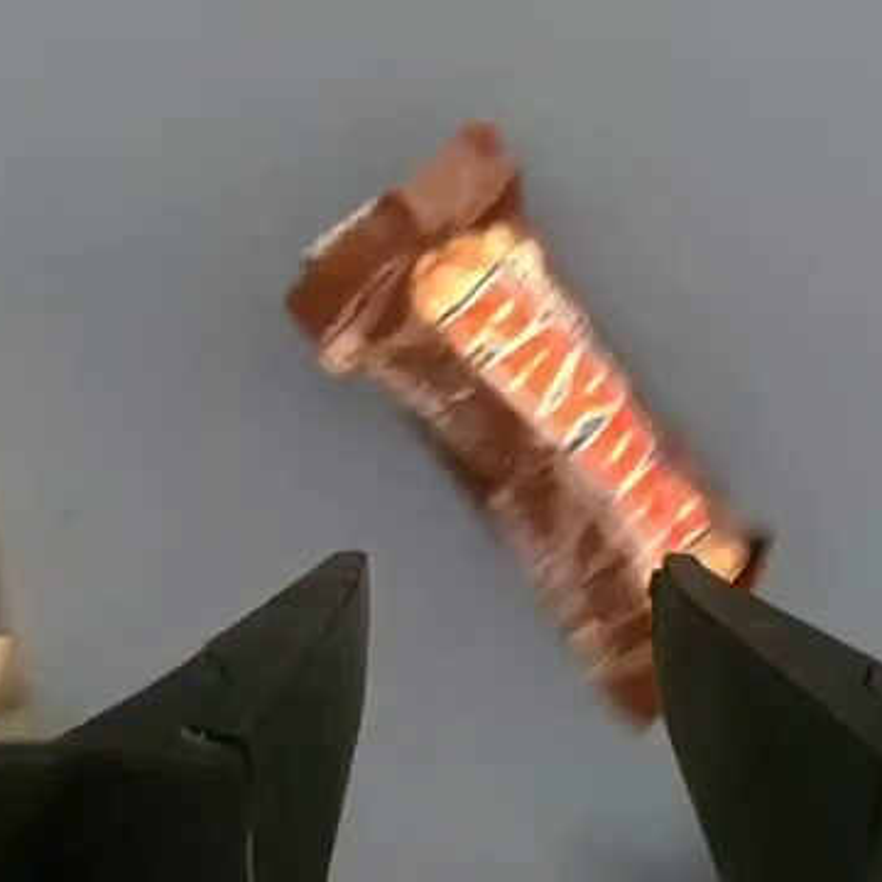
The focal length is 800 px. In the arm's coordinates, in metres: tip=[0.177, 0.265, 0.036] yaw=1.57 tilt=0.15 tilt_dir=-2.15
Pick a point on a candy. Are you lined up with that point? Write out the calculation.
Candy: pixel (523, 420)
Spot straight below the gripper: (520, 528)
Offset right in the picture: about 0.000 m
Offset up in the picture: about 0.018 m
Picture right, in the arm's axes = (cos(yaw), sin(yaw)) = (cos(1.57), sin(1.57)) = (0.001, 1.000)
Picture up, in the arm's axes = (-sin(yaw), cos(yaw)) = (-1.000, 0.001)
Move = offset right * picture right + offset up * picture up = 0.000 * (0.001, 1.000) + 0.018 * (-1.000, 0.001) = (-0.018, 0.000) m
Goal = tip + move = (0.177, 0.265) + (-0.018, 0.000) = (0.159, 0.265) m
Distance to move = sqrt((-0.018)^2 + 0.000^2) = 0.018 m
Lined up (within 0.02 m)? 0.018 < 0.02, so yes
